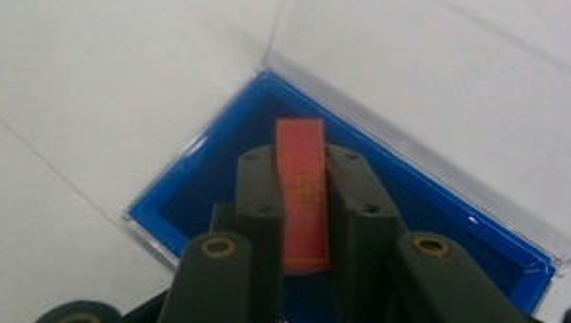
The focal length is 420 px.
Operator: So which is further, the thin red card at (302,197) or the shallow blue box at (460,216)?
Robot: It's the shallow blue box.
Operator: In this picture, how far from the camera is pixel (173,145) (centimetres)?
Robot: Depth: 18.2 centimetres.
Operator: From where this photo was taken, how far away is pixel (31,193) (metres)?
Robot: Approximately 0.171 metres.
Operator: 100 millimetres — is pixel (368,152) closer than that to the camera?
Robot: no
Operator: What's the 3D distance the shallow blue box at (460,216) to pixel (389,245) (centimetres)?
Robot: roughly 9.3 centimetres
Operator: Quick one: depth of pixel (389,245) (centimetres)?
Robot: About 7.6 centimetres.
